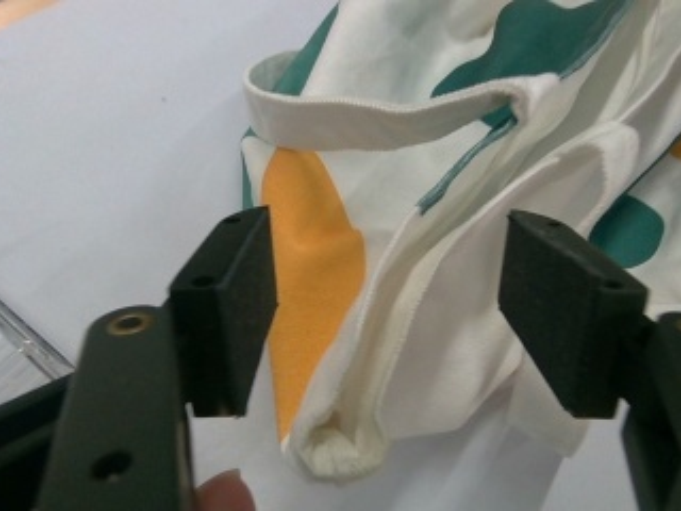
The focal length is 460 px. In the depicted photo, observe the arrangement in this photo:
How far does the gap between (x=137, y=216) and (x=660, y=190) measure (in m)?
0.28

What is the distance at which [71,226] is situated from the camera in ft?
0.81

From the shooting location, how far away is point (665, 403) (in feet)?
0.20

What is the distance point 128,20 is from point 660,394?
1.247 ft

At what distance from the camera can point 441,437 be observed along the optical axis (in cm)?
20.0

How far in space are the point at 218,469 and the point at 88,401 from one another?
14.8cm

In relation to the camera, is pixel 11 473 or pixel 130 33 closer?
pixel 11 473

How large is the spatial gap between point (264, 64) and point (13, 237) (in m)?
0.17

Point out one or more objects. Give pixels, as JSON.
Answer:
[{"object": "bag", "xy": [439, 352]}]

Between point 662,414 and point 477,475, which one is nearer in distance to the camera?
point 662,414

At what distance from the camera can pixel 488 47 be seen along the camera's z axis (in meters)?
0.28

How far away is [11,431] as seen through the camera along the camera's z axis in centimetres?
7.0

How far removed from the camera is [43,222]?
0.807ft

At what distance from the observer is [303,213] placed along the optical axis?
197 millimetres

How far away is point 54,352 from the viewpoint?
21.2cm

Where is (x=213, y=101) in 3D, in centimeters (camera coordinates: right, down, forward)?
(-8.0, -9.8, 29.5)

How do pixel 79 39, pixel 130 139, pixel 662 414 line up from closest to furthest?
pixel 662 414
pixel 130 139
pixel 79 39

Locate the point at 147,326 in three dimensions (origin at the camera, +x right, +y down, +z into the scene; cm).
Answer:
(-3.1, 1.2, 7.6)
